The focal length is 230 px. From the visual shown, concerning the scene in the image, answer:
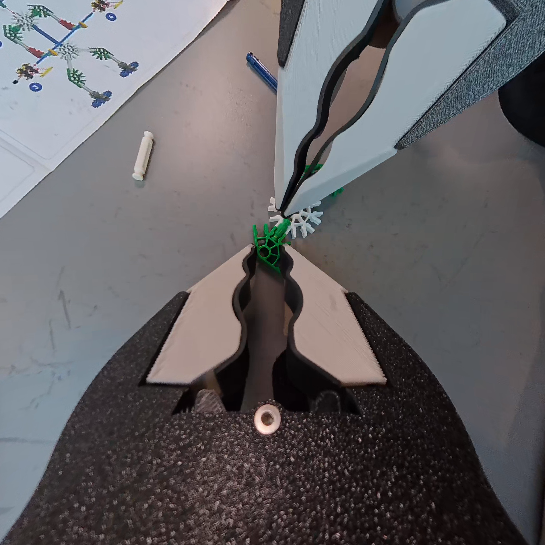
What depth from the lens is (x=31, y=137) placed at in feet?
0.468

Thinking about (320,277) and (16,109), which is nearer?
(320,277)

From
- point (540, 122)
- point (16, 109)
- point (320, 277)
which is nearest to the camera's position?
point (320, 277)

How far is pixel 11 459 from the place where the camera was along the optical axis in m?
0.114

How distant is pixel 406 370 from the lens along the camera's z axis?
0.067 m

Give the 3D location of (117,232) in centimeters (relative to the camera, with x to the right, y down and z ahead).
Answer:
(-9.6, -2.5, 14.3)

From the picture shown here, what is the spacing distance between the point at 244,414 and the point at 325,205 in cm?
15.4

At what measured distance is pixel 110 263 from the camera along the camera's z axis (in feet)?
0.455

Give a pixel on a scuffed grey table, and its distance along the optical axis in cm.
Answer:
(145, 265), 14.2 cm

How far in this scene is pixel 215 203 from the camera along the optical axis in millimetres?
158

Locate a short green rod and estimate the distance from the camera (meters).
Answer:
[279, 231], 0.154 meters

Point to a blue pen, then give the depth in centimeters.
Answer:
(261, 71), 17.9 centimeters

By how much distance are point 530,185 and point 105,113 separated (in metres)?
0.359

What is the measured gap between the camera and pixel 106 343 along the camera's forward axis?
131 mm

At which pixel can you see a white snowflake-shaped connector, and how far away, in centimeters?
(300,221), 16.3 centimeters

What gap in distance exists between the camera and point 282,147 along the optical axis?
11.5cm

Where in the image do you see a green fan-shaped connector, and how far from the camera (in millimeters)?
[268,250], 155 millimeters

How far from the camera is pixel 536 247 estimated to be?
0.204 meters

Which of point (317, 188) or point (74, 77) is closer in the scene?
point (317, 188)

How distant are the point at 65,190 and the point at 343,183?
164mm

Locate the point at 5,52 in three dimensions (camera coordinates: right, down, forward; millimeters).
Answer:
(-172, -142, 148)

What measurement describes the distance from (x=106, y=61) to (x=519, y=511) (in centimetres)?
42.0
